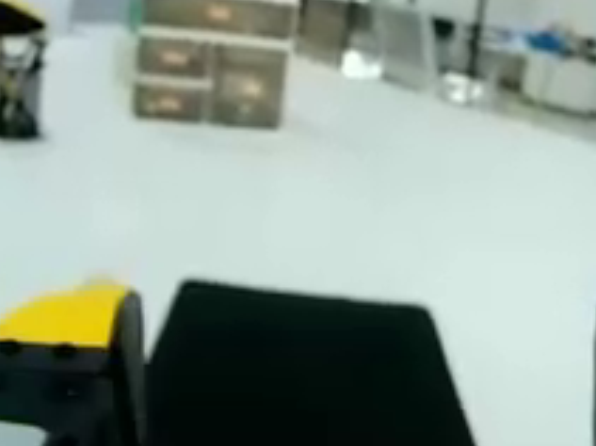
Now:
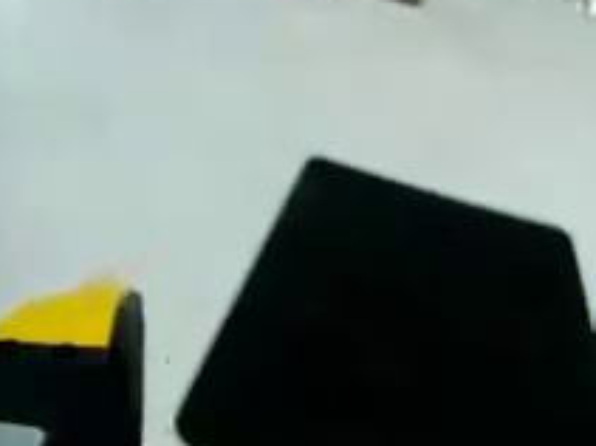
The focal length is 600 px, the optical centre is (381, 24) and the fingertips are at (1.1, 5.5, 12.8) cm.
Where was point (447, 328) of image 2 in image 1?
[318, 402]
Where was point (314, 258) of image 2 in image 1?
[196, 357]
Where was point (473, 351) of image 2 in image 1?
[344, 418]
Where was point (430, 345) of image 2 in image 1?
[305, 417]
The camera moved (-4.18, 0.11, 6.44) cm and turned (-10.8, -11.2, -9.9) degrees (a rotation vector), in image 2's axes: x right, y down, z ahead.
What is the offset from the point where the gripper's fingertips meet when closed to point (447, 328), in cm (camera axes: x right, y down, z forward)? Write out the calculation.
Same point in image 1: (318, 402)
Lens distortion: too large to triangulate
Depth by eye ≈ 29.2 cm
Right of the camera ≈ 3.5 cm
Down from the camera ≈ 16.4 cm
Offset = (right, down, depth) − fingertips = (3.5, 16.4, 29.2) − (1.1, 5.5, 12.8) = (2.4, 10.9, 16.4) cm
Between the fingers? no
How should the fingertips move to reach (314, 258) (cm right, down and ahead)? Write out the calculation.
Same point in image 1: (196, 357)
Lens distortion: too large to triangulate
Depth by eye ≈ 32.1 cm
Right of the camera ≈ -3.8 cm
Down from the camera ≈ 13.3 cm
Offset = (right, down, depth) − fingertips = (-3.8, 13.3, 32.1) − (1.1, 5.5, 12.8) = (-4.9, 7.8, 19.3) cm
Between the fingers? no
